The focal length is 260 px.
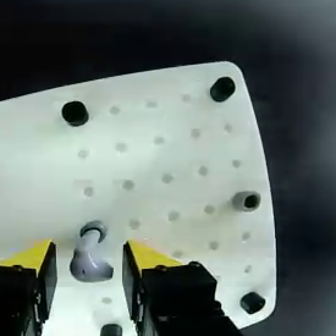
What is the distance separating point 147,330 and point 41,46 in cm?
16.0

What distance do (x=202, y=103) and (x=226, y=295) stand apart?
0.355 feet

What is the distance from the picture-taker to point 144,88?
13.6 centimetres

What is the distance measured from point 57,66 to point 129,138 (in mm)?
63

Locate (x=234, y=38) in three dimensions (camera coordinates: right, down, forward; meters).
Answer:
(0.049, -0.084, 0.156)

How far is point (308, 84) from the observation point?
6.43 inches

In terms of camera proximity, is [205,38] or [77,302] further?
[205,38]

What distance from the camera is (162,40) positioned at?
14.7 centimetres

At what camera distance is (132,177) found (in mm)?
130

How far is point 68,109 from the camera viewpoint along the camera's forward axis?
117 mm

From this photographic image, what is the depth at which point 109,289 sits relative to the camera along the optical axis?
12.3 cm

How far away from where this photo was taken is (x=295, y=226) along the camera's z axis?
0.151 metres

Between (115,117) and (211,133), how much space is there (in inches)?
2.07

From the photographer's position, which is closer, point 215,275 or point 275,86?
point 215,275

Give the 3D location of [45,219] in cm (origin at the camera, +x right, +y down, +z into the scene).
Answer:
(-6.1, 2.7, 12.1)

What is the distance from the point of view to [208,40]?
152mm

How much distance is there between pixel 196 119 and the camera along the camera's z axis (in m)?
0.139

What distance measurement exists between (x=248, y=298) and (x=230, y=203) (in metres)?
0.058

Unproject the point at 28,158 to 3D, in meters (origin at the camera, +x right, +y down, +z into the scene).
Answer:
(-0.072, -0.005, 0.122)
